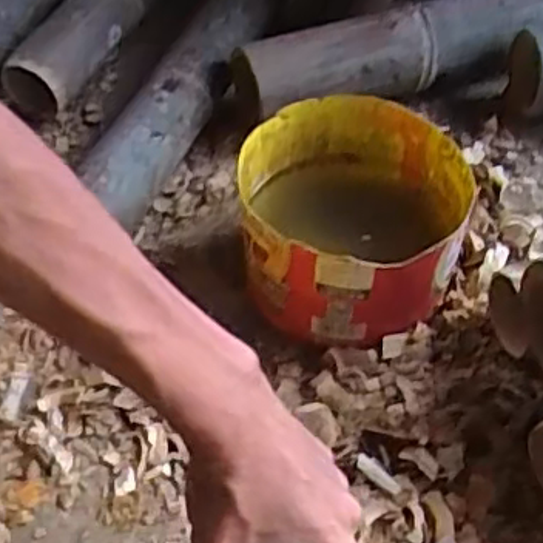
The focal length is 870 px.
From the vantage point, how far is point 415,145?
605 millimetres

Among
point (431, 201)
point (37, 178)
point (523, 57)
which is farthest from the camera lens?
point (523, 57)

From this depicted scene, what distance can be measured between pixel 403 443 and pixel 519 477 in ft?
0.24

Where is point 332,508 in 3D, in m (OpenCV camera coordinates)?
(0.027, 0.103, 0.374)

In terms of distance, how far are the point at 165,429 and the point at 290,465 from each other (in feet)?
0.65

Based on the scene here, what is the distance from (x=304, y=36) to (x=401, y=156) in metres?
0.14

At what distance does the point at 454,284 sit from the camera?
60.1cm

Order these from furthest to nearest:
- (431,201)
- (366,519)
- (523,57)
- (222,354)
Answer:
(523,57)
(431,201)
(366,519)
(222,354)

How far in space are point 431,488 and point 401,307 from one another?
116 mm

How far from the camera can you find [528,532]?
497mm

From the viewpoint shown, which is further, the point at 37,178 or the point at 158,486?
the point at 158,486

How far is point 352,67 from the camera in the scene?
698mm

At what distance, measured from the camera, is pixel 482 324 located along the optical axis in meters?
0.59

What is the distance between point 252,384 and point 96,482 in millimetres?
212

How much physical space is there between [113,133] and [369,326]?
0.24m

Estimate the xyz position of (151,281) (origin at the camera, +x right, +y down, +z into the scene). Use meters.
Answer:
(-0.046, 0.004, 0.342)

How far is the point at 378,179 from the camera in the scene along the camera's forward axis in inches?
24.98

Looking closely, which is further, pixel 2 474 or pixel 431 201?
pixel 431 201

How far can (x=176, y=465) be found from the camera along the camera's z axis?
0.54 meters

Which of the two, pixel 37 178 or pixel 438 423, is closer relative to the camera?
pixel 37 178

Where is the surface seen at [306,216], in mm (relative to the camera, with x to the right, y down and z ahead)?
(26, -40, 655)

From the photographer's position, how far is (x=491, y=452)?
0.53 meters

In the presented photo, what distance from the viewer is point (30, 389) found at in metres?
0.58
